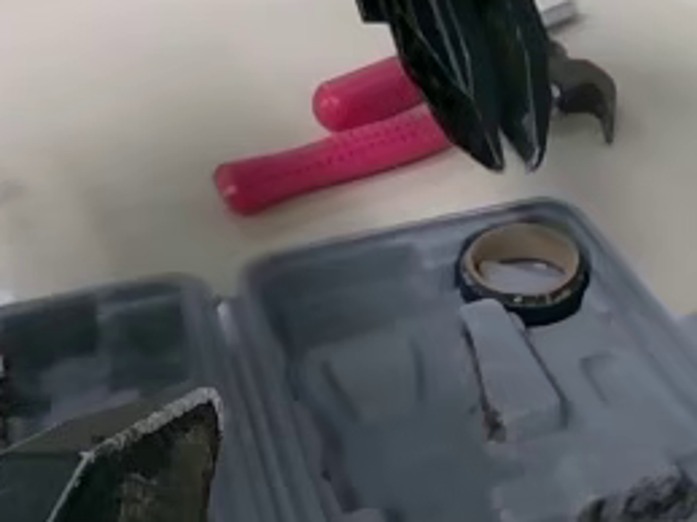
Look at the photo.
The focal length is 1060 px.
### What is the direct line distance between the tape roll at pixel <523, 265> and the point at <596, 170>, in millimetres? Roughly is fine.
112 mm

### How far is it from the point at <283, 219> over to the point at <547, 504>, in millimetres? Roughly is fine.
180 mm

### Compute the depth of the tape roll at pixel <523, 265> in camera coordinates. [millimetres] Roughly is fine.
341 mm

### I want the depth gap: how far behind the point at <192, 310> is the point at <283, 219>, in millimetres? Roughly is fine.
89 mm

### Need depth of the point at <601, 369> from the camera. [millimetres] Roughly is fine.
314 mm

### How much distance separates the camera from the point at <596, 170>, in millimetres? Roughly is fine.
436 mm

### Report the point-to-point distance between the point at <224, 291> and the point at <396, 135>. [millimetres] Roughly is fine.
96 mm

